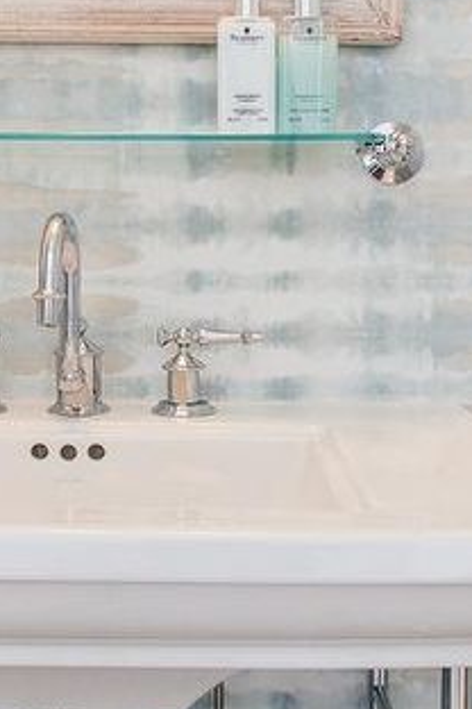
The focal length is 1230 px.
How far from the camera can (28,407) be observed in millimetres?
1245

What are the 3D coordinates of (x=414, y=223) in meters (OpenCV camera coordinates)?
(0.19, -0.14, 1.30)

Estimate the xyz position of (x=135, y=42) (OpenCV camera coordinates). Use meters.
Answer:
(-0.10, -0.32, 1.26)

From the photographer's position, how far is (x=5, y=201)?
129cm

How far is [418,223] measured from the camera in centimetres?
130

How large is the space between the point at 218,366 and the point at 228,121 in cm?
26

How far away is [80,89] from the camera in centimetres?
128

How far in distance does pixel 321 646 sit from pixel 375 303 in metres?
0.55

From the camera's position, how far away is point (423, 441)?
1101mm

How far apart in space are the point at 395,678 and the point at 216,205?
541 millimetres

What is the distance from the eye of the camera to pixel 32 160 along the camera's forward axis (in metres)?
1.29

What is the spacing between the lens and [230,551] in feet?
2.47

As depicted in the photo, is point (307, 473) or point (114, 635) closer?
point (114, 635)

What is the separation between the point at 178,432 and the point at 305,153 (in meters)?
0.35

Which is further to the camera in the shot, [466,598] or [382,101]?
[382,101]

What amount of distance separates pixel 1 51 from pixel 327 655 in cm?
75

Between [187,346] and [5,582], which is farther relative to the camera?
[187,346]

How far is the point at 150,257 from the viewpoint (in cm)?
129

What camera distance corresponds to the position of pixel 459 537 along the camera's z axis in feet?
2.48

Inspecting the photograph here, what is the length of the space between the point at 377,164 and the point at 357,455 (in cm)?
37

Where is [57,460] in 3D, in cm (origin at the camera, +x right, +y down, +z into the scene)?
(-16, 10, 113)
